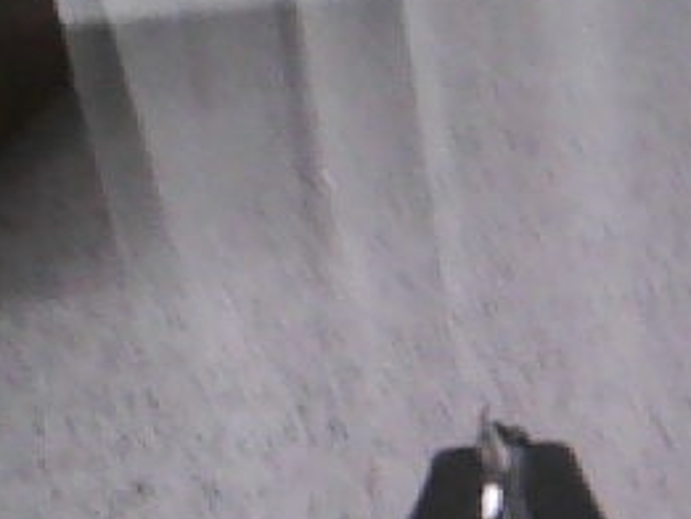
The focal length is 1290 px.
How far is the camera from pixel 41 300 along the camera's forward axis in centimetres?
39.0

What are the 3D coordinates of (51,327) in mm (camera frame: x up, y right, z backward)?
(-18, -80, -375)

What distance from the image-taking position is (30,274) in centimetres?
40.8

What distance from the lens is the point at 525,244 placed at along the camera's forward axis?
14.61 inches

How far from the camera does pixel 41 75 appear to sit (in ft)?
1.796

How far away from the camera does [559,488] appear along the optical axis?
10.2 centimetres

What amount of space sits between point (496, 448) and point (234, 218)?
0.314 meters

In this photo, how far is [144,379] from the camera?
0.340 m

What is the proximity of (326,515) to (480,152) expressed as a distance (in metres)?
0.193

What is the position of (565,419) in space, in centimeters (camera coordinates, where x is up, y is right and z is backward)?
(-3.6, 5.0, -29.1)

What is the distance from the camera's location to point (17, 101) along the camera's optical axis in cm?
52.3

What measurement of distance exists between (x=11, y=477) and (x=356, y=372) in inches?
3.20

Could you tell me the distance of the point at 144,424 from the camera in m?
0.320

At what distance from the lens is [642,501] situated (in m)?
0.261

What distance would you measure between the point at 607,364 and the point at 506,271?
5.9 centimetres

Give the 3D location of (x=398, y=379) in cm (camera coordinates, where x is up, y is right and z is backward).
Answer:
(-2.9, 1.3, -31.8)

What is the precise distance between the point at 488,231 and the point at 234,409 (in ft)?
0.341

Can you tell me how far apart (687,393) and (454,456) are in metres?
0.195
